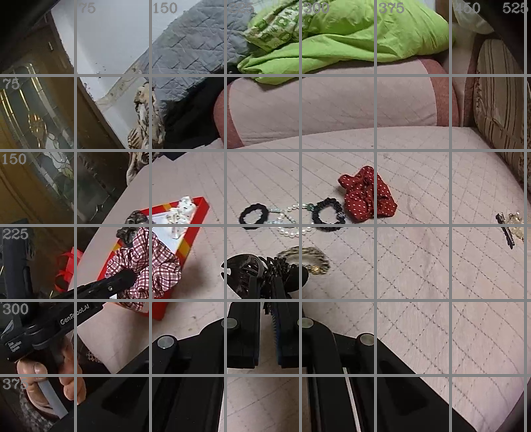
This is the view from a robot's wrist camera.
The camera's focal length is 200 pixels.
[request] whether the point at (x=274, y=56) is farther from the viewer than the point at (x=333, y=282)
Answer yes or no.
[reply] yes
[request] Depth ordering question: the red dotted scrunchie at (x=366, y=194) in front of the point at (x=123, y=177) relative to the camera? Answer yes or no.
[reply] yes
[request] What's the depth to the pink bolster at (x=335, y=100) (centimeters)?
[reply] About 44cm.
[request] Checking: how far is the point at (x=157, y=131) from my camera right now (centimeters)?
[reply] Roughly 77cm from the viewpoint.
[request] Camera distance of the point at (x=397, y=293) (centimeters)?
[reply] About 19cm.
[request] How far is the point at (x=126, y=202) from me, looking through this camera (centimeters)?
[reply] It's 70cm away.
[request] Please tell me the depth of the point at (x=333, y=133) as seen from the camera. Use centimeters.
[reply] 48cm, roughly.
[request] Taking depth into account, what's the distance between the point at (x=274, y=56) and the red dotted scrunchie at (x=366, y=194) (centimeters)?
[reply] Around 47cm, point to point.
